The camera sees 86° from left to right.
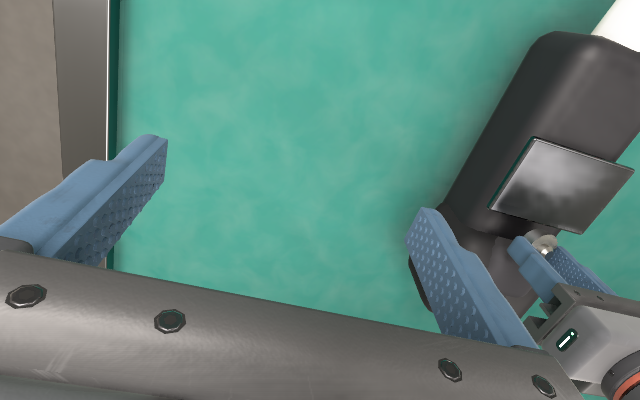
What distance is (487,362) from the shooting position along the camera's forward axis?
6.9 cm

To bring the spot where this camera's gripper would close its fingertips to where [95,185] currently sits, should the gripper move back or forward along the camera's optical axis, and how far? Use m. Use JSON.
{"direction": "back", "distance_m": 0.055}

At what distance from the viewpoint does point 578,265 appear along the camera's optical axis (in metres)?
0.322

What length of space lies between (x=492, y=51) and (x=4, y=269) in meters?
0.420

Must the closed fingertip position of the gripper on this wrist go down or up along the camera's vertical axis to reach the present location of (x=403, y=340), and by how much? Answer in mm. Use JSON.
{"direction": "down", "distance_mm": 30}

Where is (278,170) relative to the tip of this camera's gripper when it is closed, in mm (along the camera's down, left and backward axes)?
(-34, 41, -272)

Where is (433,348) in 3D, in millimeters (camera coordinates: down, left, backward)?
(29, -22, -68)

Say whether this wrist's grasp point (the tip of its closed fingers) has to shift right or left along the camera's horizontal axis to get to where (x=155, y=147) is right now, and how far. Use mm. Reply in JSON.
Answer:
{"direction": "left", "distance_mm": 51}

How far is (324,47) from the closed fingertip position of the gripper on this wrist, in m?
0.256

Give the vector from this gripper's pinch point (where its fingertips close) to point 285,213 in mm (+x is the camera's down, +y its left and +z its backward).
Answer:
(20, 35, -304)

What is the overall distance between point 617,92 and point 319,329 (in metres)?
0.368

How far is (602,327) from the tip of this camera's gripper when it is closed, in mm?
217

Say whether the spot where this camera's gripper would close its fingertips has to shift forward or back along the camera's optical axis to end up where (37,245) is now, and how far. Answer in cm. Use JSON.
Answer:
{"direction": "back", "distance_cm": 7.8}

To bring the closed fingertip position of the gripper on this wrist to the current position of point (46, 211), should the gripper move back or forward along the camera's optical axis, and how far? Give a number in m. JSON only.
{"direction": "back", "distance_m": 0.068}

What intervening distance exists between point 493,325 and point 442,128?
1.114 feet

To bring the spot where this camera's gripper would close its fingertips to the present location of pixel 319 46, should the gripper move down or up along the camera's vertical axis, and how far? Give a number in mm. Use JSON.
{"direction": "up", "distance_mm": 155}

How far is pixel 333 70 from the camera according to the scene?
1.207 ft

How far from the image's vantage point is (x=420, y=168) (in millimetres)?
430

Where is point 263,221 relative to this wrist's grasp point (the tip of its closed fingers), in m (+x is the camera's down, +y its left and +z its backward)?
(0.031, 0.065, -0.309)

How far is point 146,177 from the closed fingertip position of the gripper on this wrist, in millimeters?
60
